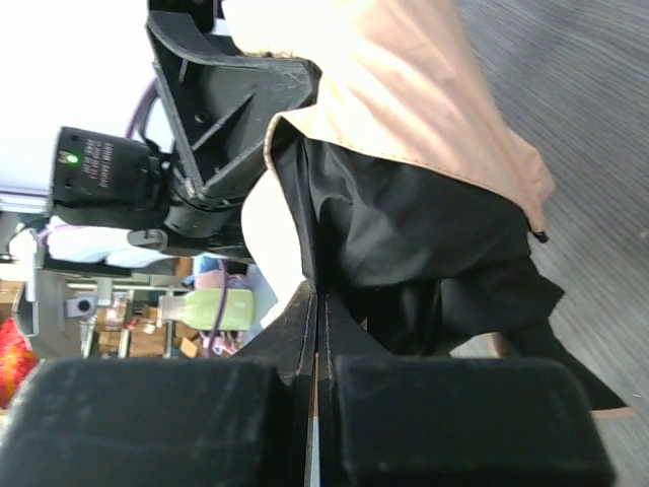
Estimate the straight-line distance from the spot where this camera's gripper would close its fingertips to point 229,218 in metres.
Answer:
0.17

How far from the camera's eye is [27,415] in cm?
3.1

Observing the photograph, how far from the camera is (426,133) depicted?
0.12 meters

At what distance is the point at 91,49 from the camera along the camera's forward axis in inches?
21.56

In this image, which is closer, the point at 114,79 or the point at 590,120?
the point at 590,120

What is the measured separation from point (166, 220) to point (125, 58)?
40.4 cm

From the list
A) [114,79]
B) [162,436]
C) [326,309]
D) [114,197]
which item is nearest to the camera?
[162,436]

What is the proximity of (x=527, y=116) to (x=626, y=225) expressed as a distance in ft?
0.29

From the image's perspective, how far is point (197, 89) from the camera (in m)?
0.20

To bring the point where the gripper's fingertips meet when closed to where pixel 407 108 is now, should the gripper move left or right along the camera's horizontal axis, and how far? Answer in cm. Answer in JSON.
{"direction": "right", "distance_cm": 2.7}

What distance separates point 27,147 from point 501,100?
30.70 inches

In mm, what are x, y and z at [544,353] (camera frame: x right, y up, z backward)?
(66, -33, -119)

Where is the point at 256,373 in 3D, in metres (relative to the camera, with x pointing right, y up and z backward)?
(-0.007, -0.012, -0.038)

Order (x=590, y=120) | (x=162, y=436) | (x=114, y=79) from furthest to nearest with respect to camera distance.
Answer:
(x=114, y=79) → (x=590, y=120) → (x=162, y=436)

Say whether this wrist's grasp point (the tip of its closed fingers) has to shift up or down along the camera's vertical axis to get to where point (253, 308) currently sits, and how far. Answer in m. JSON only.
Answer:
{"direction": "down", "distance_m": 0.122}

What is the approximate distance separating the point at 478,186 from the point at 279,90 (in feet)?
0.27

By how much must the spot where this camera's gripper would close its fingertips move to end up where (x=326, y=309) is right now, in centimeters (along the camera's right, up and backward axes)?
(0.3, -0.1, 3.6)

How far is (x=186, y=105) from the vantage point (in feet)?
0.63

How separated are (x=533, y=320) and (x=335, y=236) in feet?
0.22

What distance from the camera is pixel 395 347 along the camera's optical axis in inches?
5.03

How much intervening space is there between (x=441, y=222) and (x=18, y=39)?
2.174ft

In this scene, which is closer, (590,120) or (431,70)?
(431,70)

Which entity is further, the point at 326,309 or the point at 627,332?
the point at 627,332

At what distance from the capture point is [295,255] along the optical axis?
149 millimetres

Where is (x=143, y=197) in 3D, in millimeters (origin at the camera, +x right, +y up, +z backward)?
(-121, 30, -262)

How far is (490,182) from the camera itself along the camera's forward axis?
11.9 centimetres

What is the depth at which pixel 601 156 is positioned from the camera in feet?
0.62
